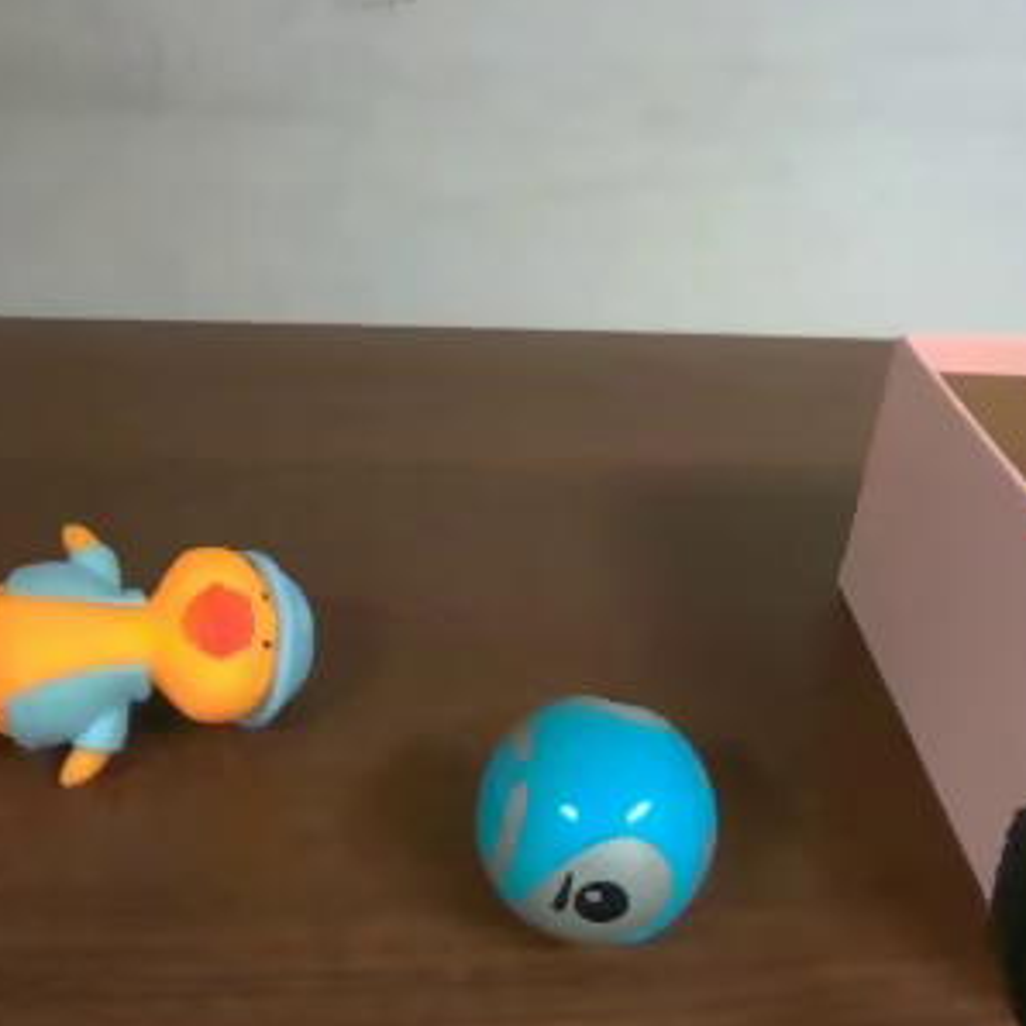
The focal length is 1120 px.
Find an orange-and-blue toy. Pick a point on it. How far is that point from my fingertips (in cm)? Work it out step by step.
Where the fingertips would meet: at (465, 870), depth ≈ 9.5 cm
Orange-and-blue toy: at (70, 642), depth ≈ 31.2 cm
Forward = object depth - fingertip depth = 31.2 - 9.5 = 21.7 cm
Right of the fingertips ≈ -11.3 cm
Down from the fingertips ≈ 1.3 cm
Distance = √(forward² + right² + down²) = √(21.7² + (-11.3)² + 1.3²) = 24.5 cm
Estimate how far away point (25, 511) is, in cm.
45.0
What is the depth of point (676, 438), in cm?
52.0
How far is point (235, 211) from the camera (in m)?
0.593
